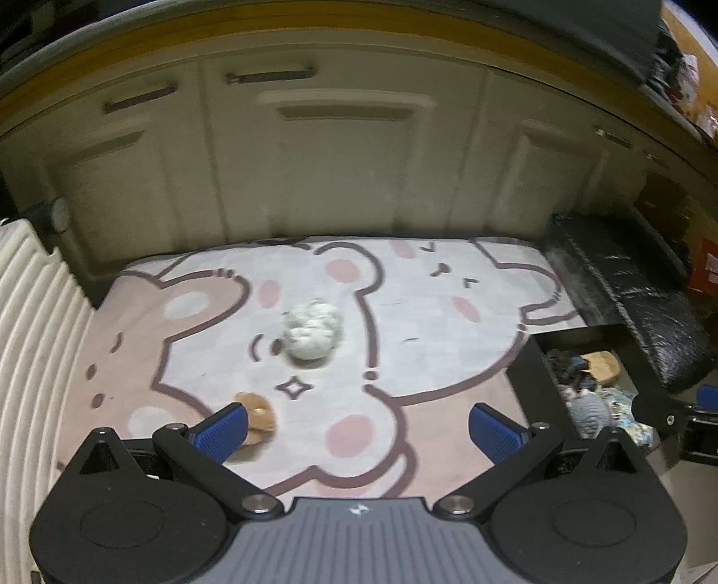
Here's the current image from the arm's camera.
In camera coordinates, point x=525, y=449 has a depth of 8.6 centimetres.
Point x=376, y=119 lies at a distance from point x=525, y=449 of about 40.2 centimetres.
From the lens, point x=399, y=98 is about 33.0 centimetres away.
